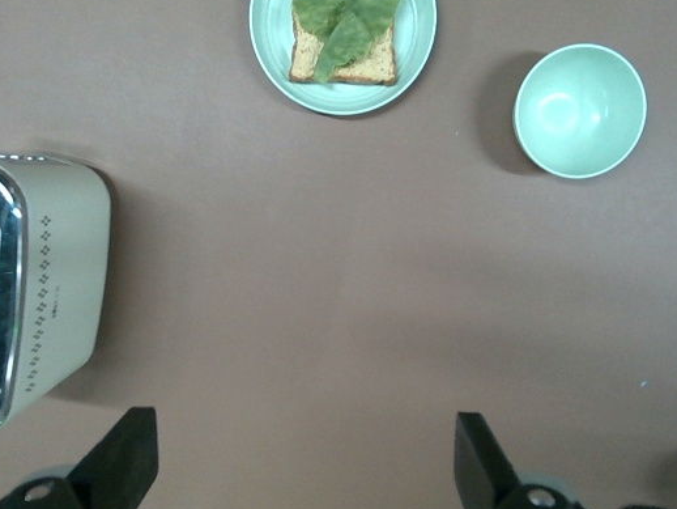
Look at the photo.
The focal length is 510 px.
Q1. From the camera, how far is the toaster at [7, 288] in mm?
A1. approx. 425mm

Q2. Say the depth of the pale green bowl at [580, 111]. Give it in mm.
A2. approx. 557mm

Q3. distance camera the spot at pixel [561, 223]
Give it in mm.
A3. approx. 588mm

